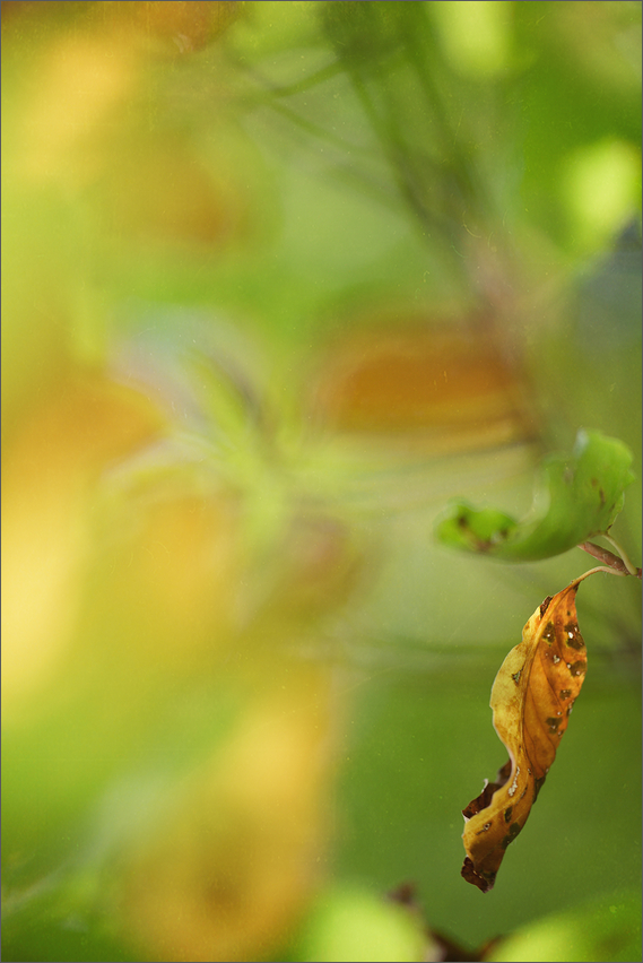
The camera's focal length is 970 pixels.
(1) For this photo, is the surface at column 512, row 72 or the dried brown leaf at column 526, row 729 closer to the camera? Reply in plain English.
Solution: That would be the dried brown leaf at column 526, row 729.
(2) Depth estimate for the green leaf at column 553, row 508, please. Reply in plain English.
Solution: Its depth is about 6.2 inches.
(3) How far is the thin stem at column 610, row 557 from me, looking through this camera? Reply in plain English.
Solution: Somewhere near 7.5 inches.
(4) Distance of the surface at column 114, row 139 from the lens? Reply in plain English.
Solution: 8.7 inches.
(5) Work out how far the surface at column 636, row 171 is from the camera's viewpoint. Reply in plain English.
Solution: About 8.6 inches.
(6) Say how far the green leaf at column 553, row 508 is from the thin stem at column 610, row 557. Reply in plain English.
Solution: My estimate is 1.6 inches.
